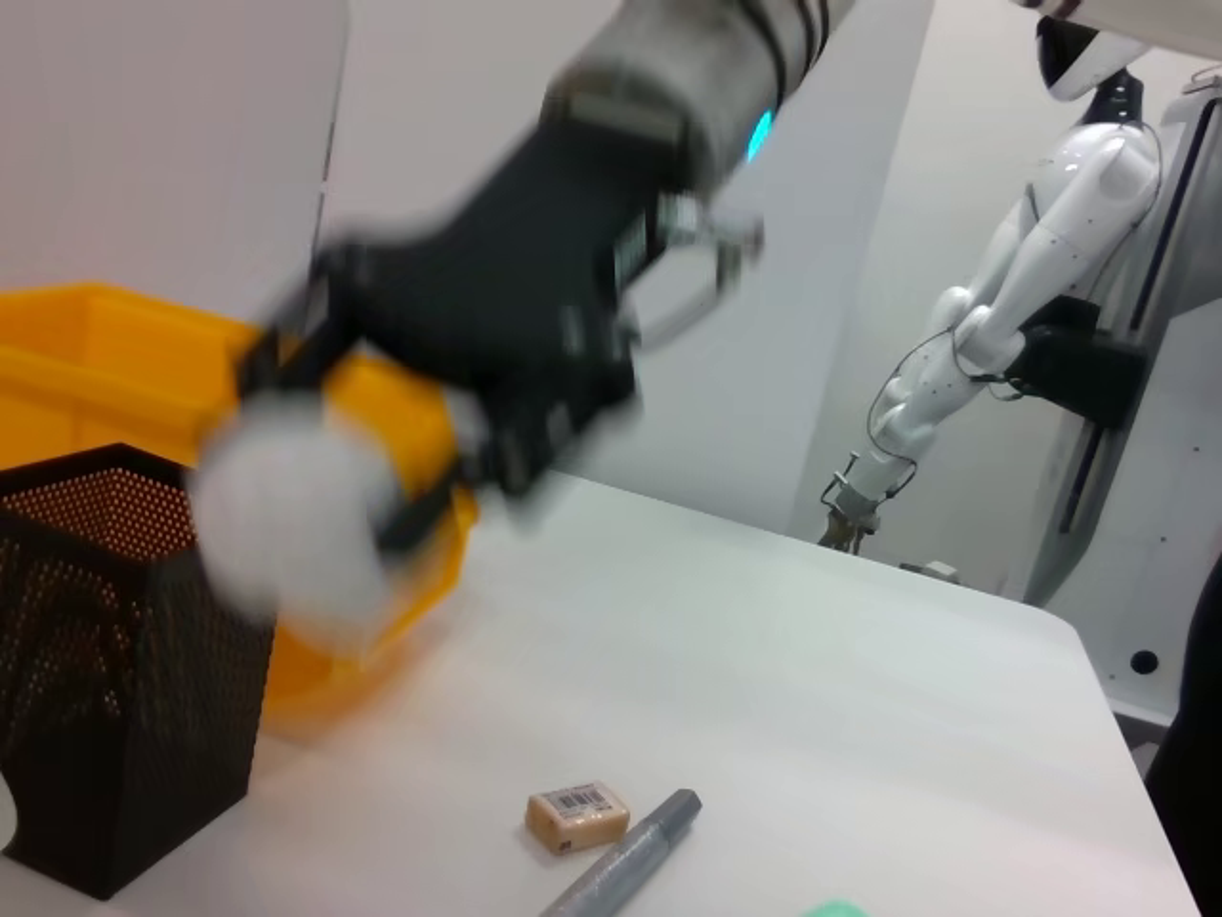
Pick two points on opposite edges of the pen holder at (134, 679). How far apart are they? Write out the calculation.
Physical span ≈ 13.6 cm
Opposite edges: (136, 449), (136, 875)
Span in the image = 875 - 449 = 426 px
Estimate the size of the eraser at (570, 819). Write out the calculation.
Physical span ≈ 3.7 cm
Opposite edges: (528, 828), (627, 808)
Span in the image = sqrt((627 - 528)^2 + (828 - 808)^2) = 101 px
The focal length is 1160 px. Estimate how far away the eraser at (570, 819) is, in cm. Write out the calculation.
Depth = focal length * physical span / span in the image = 1160 * 3.7 / 101 = 42.5 cm
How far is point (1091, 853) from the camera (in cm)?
49.9
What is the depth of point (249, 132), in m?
0.756
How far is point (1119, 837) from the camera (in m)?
0.517
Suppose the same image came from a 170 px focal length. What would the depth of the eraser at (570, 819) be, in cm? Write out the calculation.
Depth = focal length * physical span / span in the image = 170 * 3.7 / 101 = 6.2 cm
